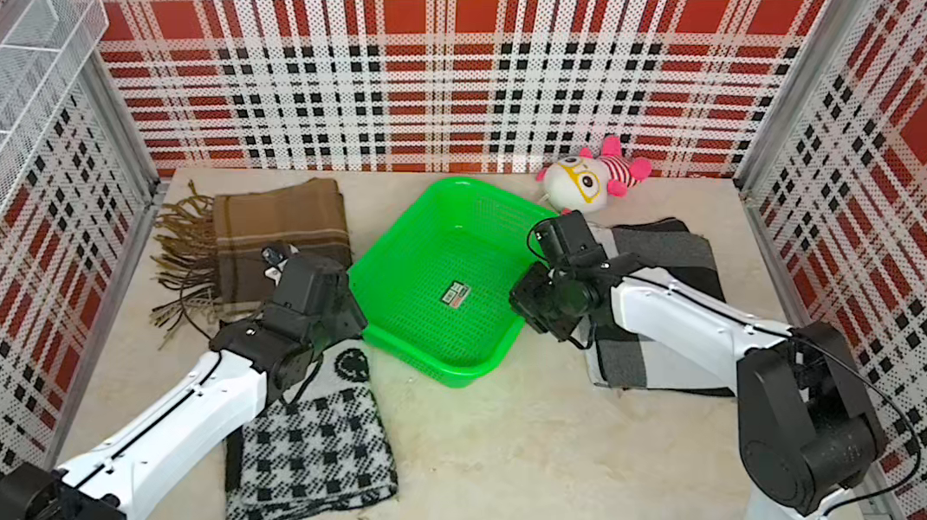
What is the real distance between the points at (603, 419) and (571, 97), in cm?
57.1
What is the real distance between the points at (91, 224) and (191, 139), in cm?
24.5
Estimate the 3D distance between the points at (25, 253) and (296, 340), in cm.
51.6
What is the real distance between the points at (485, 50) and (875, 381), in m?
0.785
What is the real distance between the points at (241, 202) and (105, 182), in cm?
24.0
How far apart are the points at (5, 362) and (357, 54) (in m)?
0.698
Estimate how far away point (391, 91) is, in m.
1.139
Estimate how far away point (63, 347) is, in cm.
99.8
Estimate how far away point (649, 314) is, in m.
0.632
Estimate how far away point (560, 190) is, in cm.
114.6
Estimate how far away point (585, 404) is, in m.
0.946
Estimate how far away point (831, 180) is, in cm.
103.7
